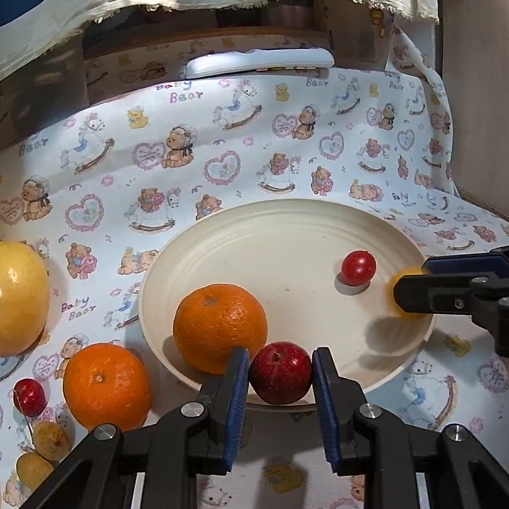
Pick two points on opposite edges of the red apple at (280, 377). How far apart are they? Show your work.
Actual size ≈ 2.6 cm
Edge pixels: (280, 341), (280, 404)
Apparent size = 404 - 341 = 63 px
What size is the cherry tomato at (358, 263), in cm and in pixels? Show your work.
Actual size ≈ 2.5 cm
Edge pixels: (358, 250), (358, 286)
Apparent size = 286 - 250 = 36 px
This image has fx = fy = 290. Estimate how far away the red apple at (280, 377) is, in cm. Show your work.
Depth = focal length × actual size / apparent size = 290 × 2.6 / 63 = 12.0 cm
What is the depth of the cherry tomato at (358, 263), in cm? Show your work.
Depth = focal length × actual size / apparent size = 290 × 2.5 / 36 = 20.1 cm
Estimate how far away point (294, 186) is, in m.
0.305
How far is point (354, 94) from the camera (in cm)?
27.4
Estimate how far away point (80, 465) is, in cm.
5.0
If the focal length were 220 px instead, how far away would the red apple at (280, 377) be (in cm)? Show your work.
Depth = focal length × actual size / apparent size = 220 × 2.6 / 63 = 9.1 cm
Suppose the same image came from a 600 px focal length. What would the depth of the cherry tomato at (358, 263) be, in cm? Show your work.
Depth = focal length × actual size / apparent size = 600 × 2.5 / 36 = 41.7 cm
